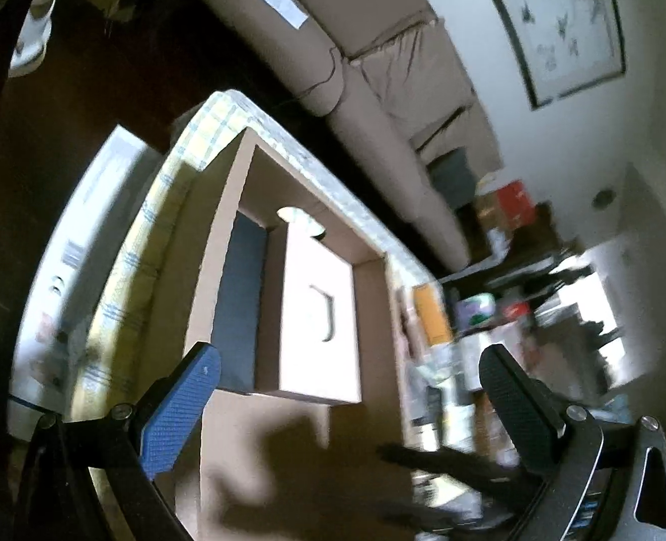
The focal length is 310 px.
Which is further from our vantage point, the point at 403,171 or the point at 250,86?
the point at 403,171

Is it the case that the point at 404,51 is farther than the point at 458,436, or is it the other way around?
the point at 404,51

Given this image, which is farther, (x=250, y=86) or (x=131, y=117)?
(x=250, y=86)

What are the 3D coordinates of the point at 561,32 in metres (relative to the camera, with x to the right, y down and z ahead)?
(1.365, -1.432, 1.059)

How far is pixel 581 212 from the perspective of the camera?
2542mm

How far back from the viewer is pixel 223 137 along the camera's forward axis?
31.2 cm

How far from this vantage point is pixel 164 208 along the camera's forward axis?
222mm

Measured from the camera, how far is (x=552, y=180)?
218.4cm

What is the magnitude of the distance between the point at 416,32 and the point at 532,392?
1472 millimetres

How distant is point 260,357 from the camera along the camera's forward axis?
9.17 inches

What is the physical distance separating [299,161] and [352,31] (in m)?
1.067

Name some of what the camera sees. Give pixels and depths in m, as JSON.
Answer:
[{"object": "dark flat book", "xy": [239, 305], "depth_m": 0.238}, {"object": "beige sofa", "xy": [392, 84], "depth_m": 1.203}, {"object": "white carton", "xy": [85, 245], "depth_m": 0.248}, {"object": "open cardboard box", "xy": [301, 481], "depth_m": 0.229}]

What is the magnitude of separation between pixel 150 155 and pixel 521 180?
8.778ft

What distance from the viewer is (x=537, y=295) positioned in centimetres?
297.4

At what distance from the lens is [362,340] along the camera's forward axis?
32.7cm

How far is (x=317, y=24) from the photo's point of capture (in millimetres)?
913

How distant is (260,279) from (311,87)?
744mm

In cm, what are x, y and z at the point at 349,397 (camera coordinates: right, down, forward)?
(1.4, 11.8, 27.2)
